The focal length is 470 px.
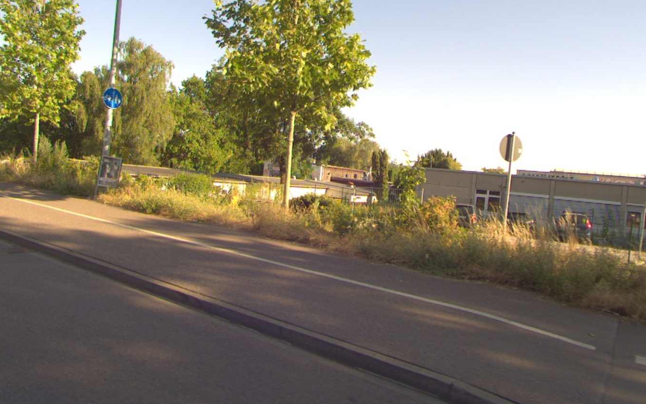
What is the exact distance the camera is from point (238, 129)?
4374 centimetres

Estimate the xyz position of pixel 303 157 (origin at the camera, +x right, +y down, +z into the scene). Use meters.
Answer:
(-1.80, -4.06, 44.92)

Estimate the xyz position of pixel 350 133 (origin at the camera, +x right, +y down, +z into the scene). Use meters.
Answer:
(2.53, -5.96, 42.62)

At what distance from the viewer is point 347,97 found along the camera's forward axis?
11522mm

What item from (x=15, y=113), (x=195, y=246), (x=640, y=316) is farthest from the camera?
(x=15, y=113)

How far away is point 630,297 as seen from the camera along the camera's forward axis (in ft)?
21.4

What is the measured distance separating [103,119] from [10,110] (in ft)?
125

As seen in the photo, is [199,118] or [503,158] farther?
[199,118]

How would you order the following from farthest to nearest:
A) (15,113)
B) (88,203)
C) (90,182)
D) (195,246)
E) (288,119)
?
(15,113), (90,182), (88,203), (288,119), (195,246)

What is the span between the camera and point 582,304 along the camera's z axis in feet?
21.4

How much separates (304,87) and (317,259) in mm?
3720

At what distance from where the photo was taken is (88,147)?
53.3 metres

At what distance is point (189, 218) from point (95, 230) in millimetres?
2603

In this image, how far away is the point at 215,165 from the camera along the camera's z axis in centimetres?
3126

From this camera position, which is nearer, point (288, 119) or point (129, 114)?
point (288, 119)

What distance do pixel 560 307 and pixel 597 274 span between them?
3.23 feet

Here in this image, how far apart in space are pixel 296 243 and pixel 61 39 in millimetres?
14126

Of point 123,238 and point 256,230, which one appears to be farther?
point 256,230

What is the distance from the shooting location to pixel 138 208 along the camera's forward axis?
12.2 meters

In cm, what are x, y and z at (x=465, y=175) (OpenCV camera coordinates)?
(1198, -213, 3924)

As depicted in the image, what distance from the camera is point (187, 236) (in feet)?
30.0

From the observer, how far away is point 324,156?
44.8 m

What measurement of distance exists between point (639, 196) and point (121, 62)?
55144 millimetres
